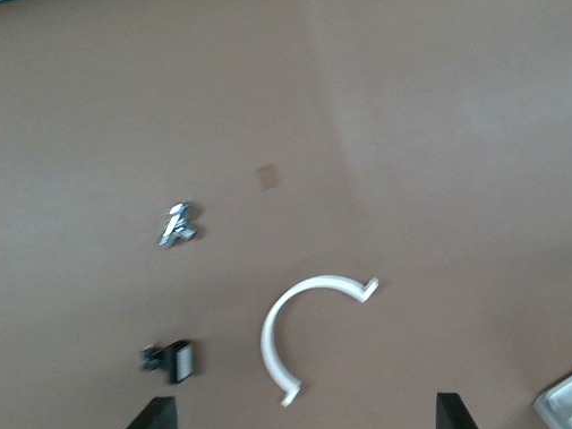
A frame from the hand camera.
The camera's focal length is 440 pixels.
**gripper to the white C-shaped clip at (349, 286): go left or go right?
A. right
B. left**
A.

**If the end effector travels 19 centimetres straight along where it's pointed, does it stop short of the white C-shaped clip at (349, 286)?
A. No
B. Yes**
B.

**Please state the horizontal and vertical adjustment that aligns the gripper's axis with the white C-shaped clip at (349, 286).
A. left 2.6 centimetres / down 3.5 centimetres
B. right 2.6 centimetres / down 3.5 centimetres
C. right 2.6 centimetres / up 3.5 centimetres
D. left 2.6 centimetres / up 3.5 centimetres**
B.

